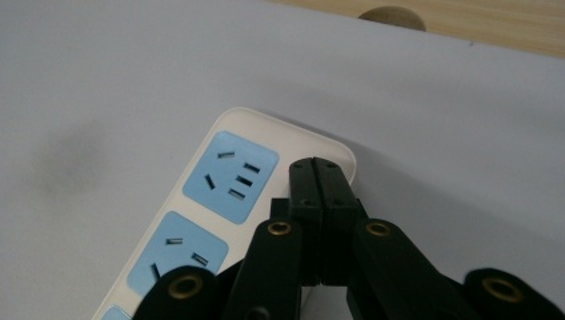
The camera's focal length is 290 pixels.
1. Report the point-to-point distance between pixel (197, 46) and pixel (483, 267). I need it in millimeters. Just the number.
203
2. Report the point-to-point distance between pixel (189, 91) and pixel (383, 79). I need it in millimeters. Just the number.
118
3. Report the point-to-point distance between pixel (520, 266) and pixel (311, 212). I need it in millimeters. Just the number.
99
